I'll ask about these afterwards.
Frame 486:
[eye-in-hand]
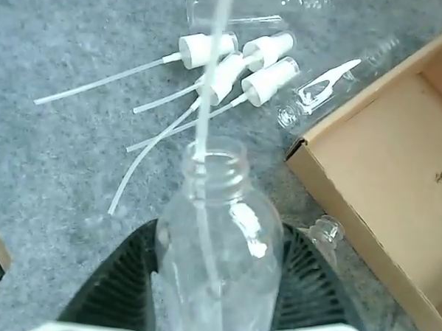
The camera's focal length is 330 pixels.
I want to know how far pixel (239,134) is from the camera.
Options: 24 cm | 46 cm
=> 24 cm
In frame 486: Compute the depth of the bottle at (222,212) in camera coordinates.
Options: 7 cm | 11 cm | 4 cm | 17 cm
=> 11 cm
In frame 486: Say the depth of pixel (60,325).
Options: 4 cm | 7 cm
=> 7 cm
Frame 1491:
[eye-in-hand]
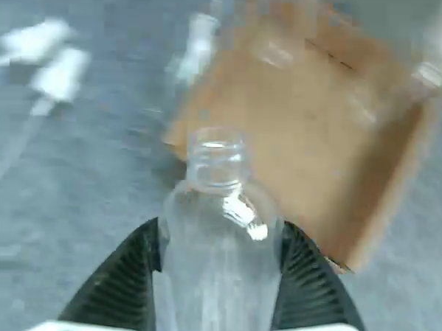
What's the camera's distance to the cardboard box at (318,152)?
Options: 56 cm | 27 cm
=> 27 cm
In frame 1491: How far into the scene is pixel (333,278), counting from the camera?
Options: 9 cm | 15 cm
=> 9 cm
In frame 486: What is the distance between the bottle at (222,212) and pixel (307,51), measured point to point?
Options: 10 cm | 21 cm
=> 21 cm
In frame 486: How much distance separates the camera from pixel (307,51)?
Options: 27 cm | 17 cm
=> 27 cm
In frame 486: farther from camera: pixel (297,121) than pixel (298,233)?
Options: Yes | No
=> Yes
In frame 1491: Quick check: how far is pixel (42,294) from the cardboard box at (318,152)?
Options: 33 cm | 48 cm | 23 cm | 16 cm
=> 23 cm
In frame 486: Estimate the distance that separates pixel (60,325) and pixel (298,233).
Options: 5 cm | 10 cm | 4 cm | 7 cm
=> 7 cm
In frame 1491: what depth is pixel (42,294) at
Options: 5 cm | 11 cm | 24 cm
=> 24 cm
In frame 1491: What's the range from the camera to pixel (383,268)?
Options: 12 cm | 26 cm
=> 26 cm
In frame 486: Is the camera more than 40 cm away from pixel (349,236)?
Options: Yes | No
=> No
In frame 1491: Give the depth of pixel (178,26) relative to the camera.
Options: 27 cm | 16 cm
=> 27 cm
